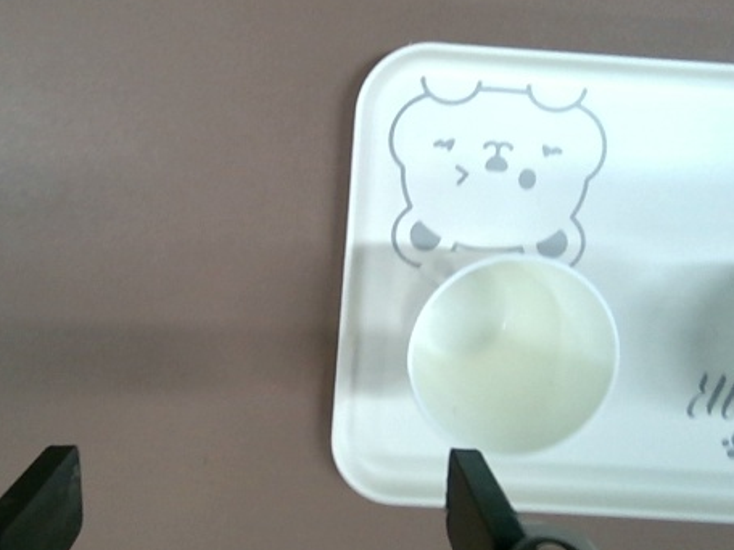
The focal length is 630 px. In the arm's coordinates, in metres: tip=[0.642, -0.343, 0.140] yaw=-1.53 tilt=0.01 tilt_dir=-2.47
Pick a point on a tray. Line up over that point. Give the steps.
Tray: pixel (657, 176)
Going straight down, the gripper lands at: (281, 345)
Error right in the image ≈ 0.182 m
Error up in the image ≈ 0.079 m
Image right, in the arm's axes = (cos(yaw), sin(yaw)) = (cos(-1.53), sin(-1.53)) = (0.041, -0.999)
Image up, in the arm's axes = (-sin(yaw), cos(yaw)) = (0.999, 0.041)
Move = error right · image right + error up · image up = 0.182 · (0.041, -0.999) + 0.079 · (0.999, 0.041) = (0.086, -0.179) m
Goal = tip + move = (0.642, -0.343) + (0.086, -0.179) = (0.728, -0.522) m
Distance to move = √(0.086² + (-0.179)²) = 0.199 m
Lined up to begin with (within 0.02 m)? 0.199 ≥ 0.02, so no
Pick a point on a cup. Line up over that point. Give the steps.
Cup: pixel (514, 343)
Going straight down, the gripper lands at: (281, 345)
Error right in the image ≈ 0.114 m
Error up in the image ≈ -0.002 m
Image right, in the arm's axes = (cos(yaw), sin(yaw)) = (cos(-1.53), sin(-1.53)) = (0.041, -0.999)
Image up, in the arm's axes = (-sin(yaw), cos(yaw)) = (0.999, 0.041)
Move = error right · image right + error up · image up = 0.114 · (0.041, -0.999) + (-0.002) · (0.999, 0.041) = (0.003, -0.114) m
Goal = tip + move = (0.642, -0.343) + (0.003, -0.114) = (0.645, -0.457) m
Distance to move = √(0.003² + (-0.114)²) = 0.114 m
Lined up to begin with (within 0.02 m)? 0.114 ≥ 0.02, so no
